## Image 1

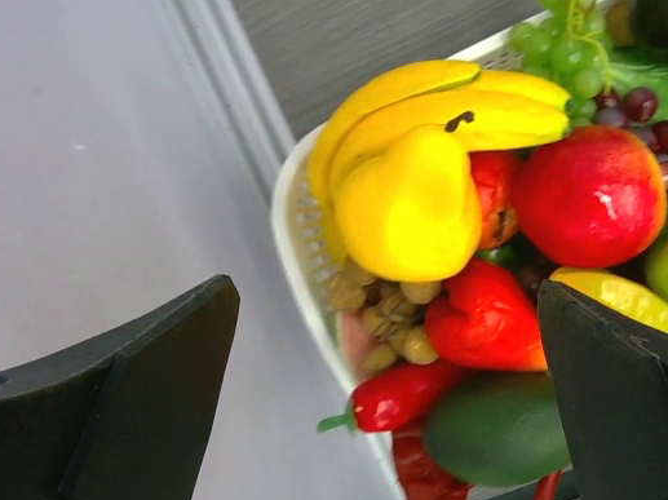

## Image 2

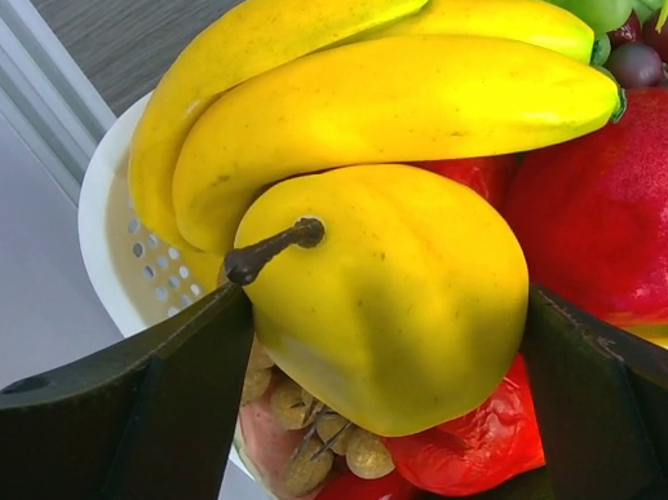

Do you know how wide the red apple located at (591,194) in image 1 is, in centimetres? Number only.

7.4

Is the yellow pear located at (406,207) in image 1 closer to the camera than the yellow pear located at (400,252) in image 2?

No

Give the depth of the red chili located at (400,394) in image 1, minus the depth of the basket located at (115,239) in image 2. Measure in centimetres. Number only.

7.8

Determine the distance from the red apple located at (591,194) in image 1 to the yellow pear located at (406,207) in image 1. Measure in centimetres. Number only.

8.8

